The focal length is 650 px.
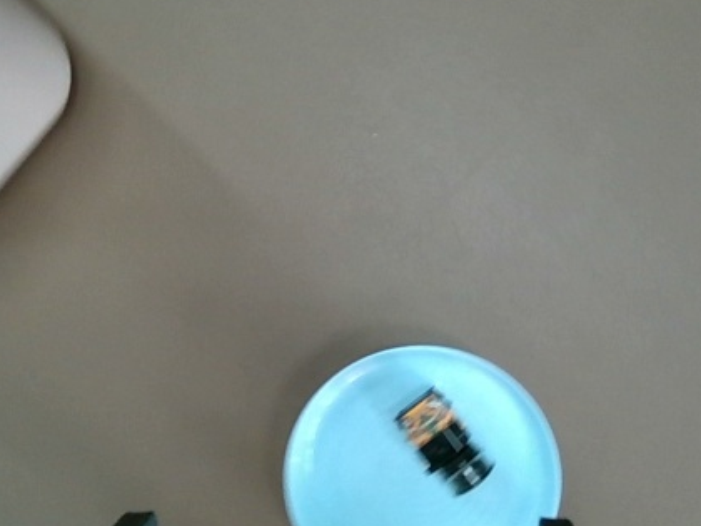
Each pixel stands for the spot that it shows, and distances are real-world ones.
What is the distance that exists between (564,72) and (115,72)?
0.310 m

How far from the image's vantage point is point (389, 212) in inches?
17.55

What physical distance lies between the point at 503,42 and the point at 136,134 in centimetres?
26.2

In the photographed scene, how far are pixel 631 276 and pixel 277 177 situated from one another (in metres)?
0.251

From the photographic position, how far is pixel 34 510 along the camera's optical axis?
1.585 ft

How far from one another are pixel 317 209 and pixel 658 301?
240mm

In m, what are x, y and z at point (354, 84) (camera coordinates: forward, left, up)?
(0.448, -0.004, 0.121)

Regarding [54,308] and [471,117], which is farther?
[54,308]

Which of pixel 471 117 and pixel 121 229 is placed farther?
pixel 121 229

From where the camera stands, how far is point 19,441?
48.4cm

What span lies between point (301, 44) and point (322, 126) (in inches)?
2.27

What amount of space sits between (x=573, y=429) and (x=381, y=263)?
0.175 metres

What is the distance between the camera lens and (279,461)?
18.02 inches

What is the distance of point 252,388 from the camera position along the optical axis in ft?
1.509

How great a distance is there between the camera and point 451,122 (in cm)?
44.0

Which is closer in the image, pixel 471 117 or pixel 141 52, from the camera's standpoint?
pixel 471 117

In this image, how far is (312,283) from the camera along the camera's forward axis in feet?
1.488

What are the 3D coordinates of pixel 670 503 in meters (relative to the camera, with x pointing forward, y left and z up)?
(0.420, -0.220, -0.166)

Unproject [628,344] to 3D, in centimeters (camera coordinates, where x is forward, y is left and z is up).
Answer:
(42.4, -18.9, -5.6)

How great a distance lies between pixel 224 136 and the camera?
0.461 m

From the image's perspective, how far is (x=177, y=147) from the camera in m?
0.466
